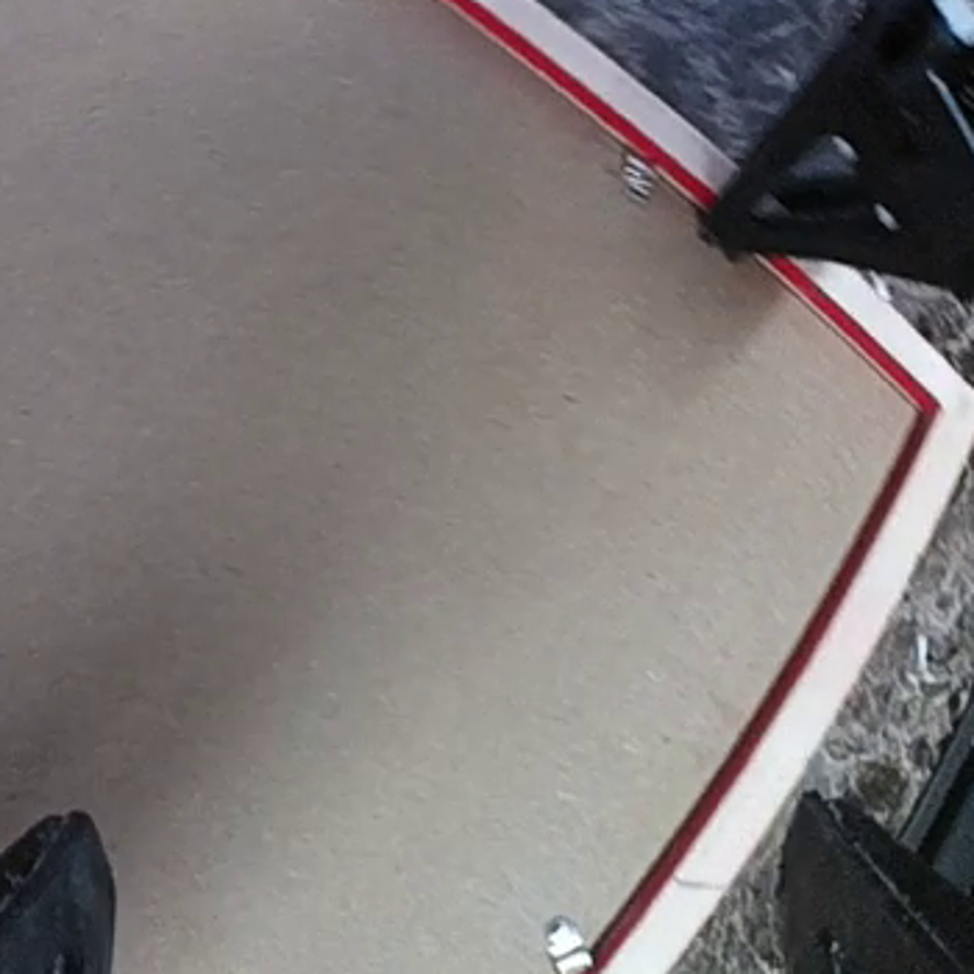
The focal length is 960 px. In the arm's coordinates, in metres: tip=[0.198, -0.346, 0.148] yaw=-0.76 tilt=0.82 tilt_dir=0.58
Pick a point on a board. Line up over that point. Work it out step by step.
Board: pixel (201, 304)
Spot straight below the gripper: (320, 789)
Gap right in the image ~ -0.032 m
Gap up in the image ~ 0.118 m
Image right, in the arm's axes = (cos(yaw), sin(yaw)) = (cos(-0.76), sin(-0.76)) = (0.725, -0.689)
Image up, in the arm's axes = (-sin(yaw), cos(yaw)) = (0.689, 0.725)
Move = gap right * image right + gap up * image up = -0.032 * (0.725, -0.689) + 0.118 * (0.689, 0.725) = (0.058, 0.108) m
Target = tip + move = (0.198, -0.346) + (0.058, 0.108) = (0.256, -0.238) m
Length of the move = sqrt(0.058**2 + 0.108**2) = 0.123 m
Lined up before the move (within 0.02 m)? 0.123 >= 0.02, so no
